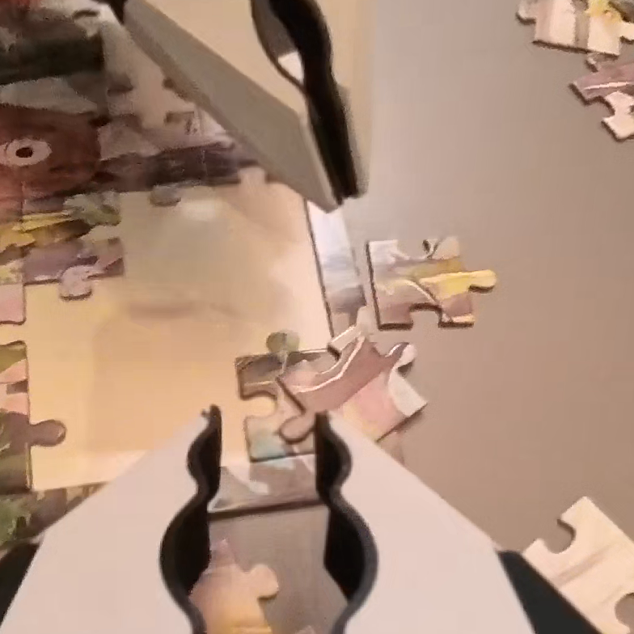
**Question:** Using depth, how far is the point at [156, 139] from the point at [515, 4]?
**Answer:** 16.2 centimetres

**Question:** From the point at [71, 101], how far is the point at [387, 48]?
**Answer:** 12.2 centimetres

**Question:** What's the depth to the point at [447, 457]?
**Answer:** 19.3 centimetres

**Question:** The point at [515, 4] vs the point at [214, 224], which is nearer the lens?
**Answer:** the point at [214, 224]

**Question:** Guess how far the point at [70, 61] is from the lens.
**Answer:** 26.5 centimetres

